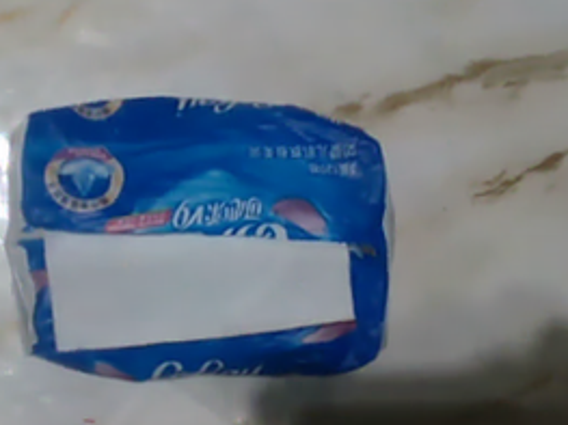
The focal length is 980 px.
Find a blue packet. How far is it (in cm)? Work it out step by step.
Position in the image: (150, 165)
Edges: (7, 239), (391, 239)
Apparent size = 391 - 7 = 384 px
True size ≈ 14.8 cm
Depth = focal length × true size / apparent size = 980 × 14.8 / 384 = 37.8 cm
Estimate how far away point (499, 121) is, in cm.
41.7
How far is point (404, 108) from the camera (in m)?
0.416
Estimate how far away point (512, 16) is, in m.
0.416
